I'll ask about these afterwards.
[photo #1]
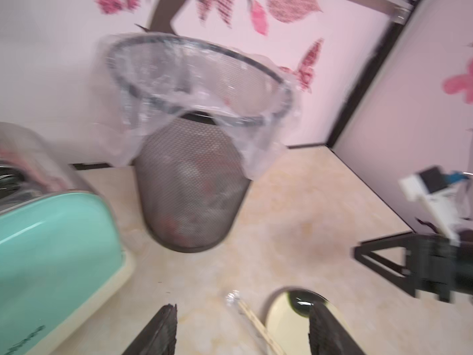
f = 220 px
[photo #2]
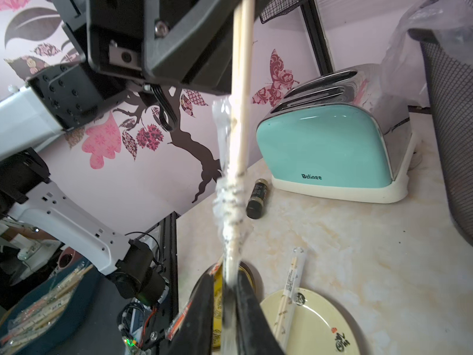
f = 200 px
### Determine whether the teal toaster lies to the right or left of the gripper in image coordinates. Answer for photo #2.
right

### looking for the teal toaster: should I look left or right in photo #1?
left

